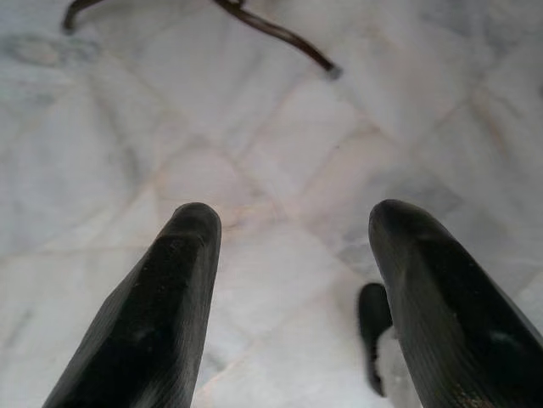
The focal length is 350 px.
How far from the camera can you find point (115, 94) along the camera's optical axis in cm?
81.1

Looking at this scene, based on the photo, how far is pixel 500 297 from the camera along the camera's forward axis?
61 millimetres

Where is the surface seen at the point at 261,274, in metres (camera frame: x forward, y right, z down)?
(0.671, -0.024, 0.136)

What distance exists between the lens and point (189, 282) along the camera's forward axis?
6.3cm

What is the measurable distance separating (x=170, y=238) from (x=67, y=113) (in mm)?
910

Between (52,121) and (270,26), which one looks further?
(52,121)

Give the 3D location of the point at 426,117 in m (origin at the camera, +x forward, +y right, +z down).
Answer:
(0.768, 0.340, -0.193)

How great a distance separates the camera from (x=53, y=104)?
2.704ft

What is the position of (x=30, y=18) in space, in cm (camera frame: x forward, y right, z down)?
(84.8, -60.1, -45.9)

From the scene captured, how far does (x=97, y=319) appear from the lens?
0.060 meters

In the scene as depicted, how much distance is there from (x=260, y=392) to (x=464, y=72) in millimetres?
825

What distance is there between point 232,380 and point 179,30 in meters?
0.781

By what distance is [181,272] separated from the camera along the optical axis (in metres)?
0.064

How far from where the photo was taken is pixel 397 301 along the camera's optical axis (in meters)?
0.085

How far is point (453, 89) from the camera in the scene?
2.604ft

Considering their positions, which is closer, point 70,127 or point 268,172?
point 268,172

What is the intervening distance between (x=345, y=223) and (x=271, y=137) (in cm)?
23.2

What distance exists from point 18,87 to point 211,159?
53.9cm

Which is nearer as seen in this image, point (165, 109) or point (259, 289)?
point (259, 289)

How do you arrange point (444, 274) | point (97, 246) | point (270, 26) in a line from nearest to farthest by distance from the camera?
point (444, 274) → point (270, 26) → point (97, 246)

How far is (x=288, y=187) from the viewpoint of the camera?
2.265ft

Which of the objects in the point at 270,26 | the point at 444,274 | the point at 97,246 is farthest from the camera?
the point at 97,246

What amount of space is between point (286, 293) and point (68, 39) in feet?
2.618
